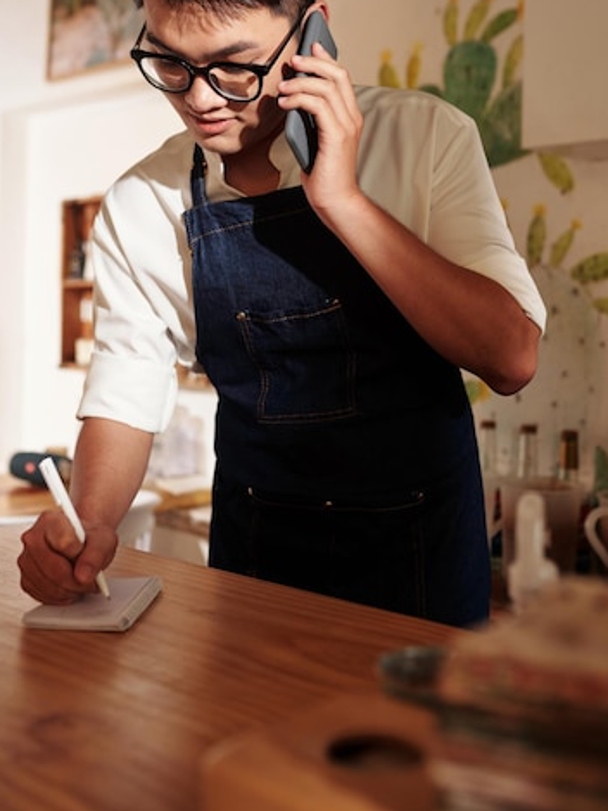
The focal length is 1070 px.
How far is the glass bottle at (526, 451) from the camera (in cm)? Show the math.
Edge pixels: (527, 424), (527, 478)
Real size ≈ 14.9 cm
Size in the image = 478 − 424 = 54 px
Distance = focal length × real size / size in the image = 1070 × 14.9 / 54 = 295.2 cm
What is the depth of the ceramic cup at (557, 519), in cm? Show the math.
Edge pixels: (561, 481), (561, 572)
Real size ≈ 22.1 cm
Size in the image = 572 − 481 = 91 px
Distance = focal length × real size / size in the image = 1070 × 22.1 / 91 = 259.9 cm
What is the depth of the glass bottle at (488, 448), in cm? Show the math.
Edge pixels: (487, 419), (487, 477)
Real size ≈ 16.7 cm
Size in the image = 477 − 419 = 58 px
Distance = focal length × real size / size in the image = 1070 × 16.7 / 58 = 308.1 cm
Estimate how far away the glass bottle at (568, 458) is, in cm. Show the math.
Edge pixels: (569, 429), (569, 481)
Real size ≈ 13.8 cm
Size in the image = 481 − 429 = 52 px
Distance = focal length × real size / size in the image = 1070 × 13.8 / 52 = 284.0 cm
